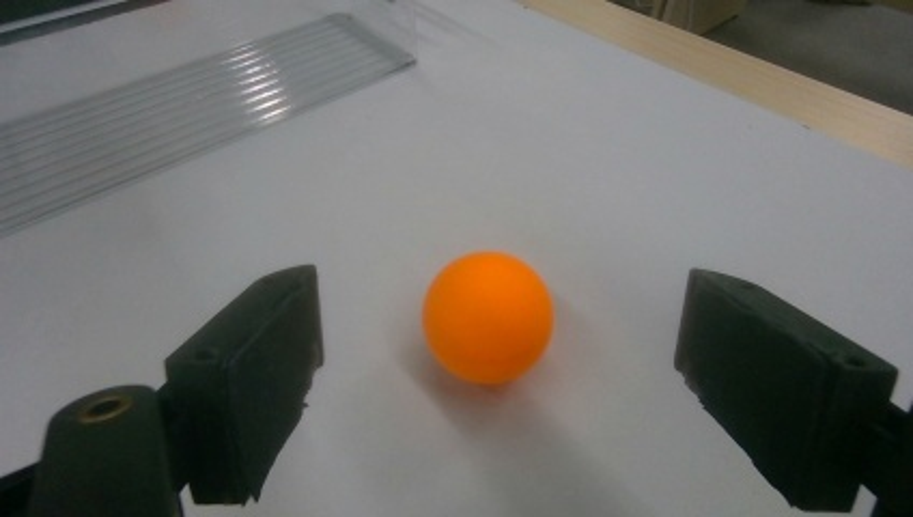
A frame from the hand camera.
width across the small orange plastic ball near (x=487, y=315): 38 millimetres
